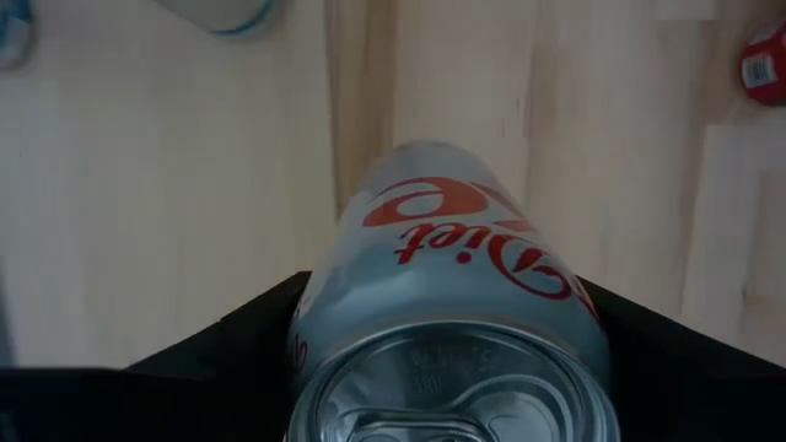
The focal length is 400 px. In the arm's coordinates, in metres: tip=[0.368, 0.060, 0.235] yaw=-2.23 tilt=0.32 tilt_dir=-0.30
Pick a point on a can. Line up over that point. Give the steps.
Can: at (763, 60)
Spot straight below the gripper: (432, 293)
Offset right in the image ≈ 0.229 m
Offset up in the image ≈ 0.127 m
Image right, in the arm's axes = (cos(yaw), sin(yaw)) = (cos(-2.23), sin(-2.23)) = (-0.612, -0.790)
Image up, in the arm's axes = (-sin(yaw), cos(yaw)) = (0.790, -0.612)
Move = offset right · image right + offset up · image up = 0.229 · (-0.612, -0.790) + 0.127 · (0.790, -0.612) = (-0.040, -0.259) m
New position = tip + move = (0.368, 0.060) + (-0.040, -0.259) = (0.328, -0.199) m
Distance to move = √((-0.040)² + (-0.259)²) = 0.262 m
Already lined up (within 0.02 m)? 0.262 ≥ 0.02, so no
